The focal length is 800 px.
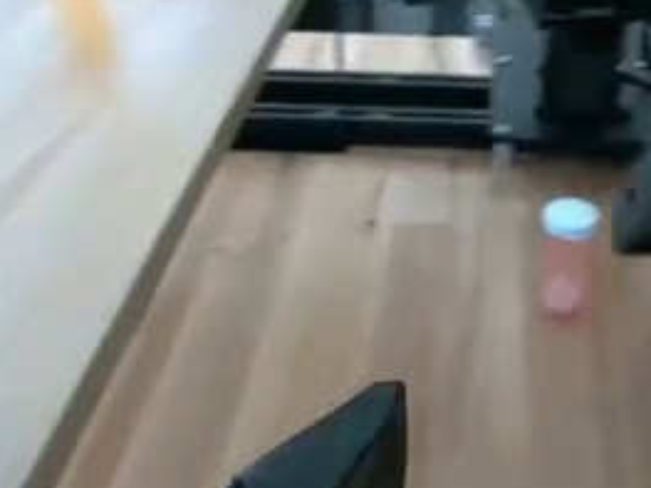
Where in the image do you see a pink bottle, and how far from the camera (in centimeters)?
(565, 258), 38.9 centimeters

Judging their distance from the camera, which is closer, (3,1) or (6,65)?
(6,65)

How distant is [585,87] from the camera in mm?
514

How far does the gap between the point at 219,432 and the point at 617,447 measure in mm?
180

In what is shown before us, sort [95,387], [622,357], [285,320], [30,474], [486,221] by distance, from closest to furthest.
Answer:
[30,474]
[95,387]
[622,357]
[285,320]
[486,221]

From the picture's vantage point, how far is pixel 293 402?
1.261ft

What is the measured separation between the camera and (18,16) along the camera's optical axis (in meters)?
0.390

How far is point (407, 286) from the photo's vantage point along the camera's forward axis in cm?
44.4

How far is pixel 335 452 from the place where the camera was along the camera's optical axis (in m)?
0.082

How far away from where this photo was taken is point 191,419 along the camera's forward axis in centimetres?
38.4

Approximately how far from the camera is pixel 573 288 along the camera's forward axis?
1.319 ft

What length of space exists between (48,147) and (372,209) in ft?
0.790

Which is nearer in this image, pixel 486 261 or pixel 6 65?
pixel 6 65

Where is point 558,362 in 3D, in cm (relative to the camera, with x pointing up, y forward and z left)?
(-5.9, 38.4, -11.5)

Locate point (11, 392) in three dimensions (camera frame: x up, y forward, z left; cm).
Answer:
(-3.5, 20.6, 7.2)

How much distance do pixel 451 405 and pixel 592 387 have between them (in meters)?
0.069

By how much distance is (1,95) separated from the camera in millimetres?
331

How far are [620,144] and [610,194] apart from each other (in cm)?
3.7
